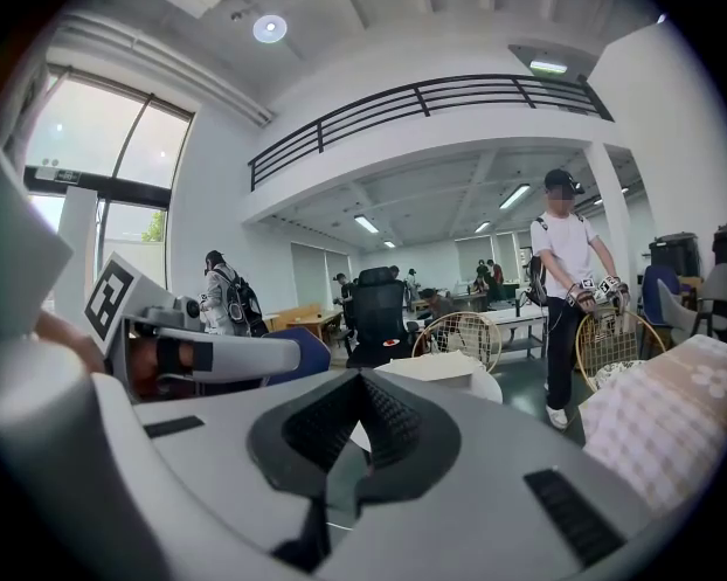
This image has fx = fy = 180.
### Does the spot at pixel (314, 242) sit beyond the 1.9 metres mark from the camera? (yes/no)
Yes.

### Report the depth difference of the spot at pixel (243, 242) with respect to the point at (442, 368). (Unit: metres)
2.15

### which is deeper the spot at pixel (304, 184) or the spot at pixel (380, 344)
spot at pixel (304, 184)

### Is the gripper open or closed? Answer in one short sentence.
The gripper is partly open, with a gap between its jaws.

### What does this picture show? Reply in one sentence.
A fisheye view over a gripper shows a bright, high-ceilinged indoor space with a railed upper level, tables, chairs and several people.

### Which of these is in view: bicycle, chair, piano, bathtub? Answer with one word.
Chair

### What depth does the camera see the spot at pixel (480, 275) at in metres?
4.23

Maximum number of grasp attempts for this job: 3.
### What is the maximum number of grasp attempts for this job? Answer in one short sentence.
The maximum is 3 grasp attempts.

